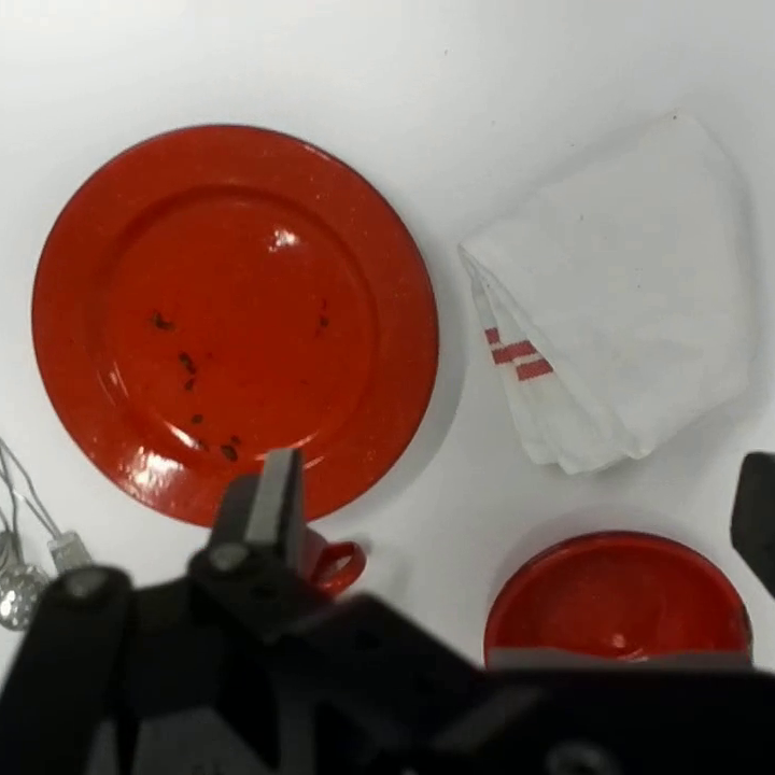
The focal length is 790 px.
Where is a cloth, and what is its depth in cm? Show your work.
Pixel: (631, 291)
Edges: (502, 376), (745, 232)
Apparent size = √((745 − 502)² + (376 − 232)²) = 282 px
Physical size ≈ 16.9 cm
Depth = focal length × physical size ÷ apparent size = 790 × 16.9 ÷ 282 = 47.3 cm
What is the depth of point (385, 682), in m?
0.085
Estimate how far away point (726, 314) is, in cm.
49.0
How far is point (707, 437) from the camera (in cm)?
51.8
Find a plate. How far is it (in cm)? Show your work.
Pixel: (249, 291)
Edges: (32, 336), (436, 312)
Apparent size = √((436 − 32)² + (336 − 312)²) = 405 px
Physical size ≈ 26.4 cm
Depth = focal length × physical size ÷ apparent size = 790 × 26.4 ÷ 405 = 51.5 cm
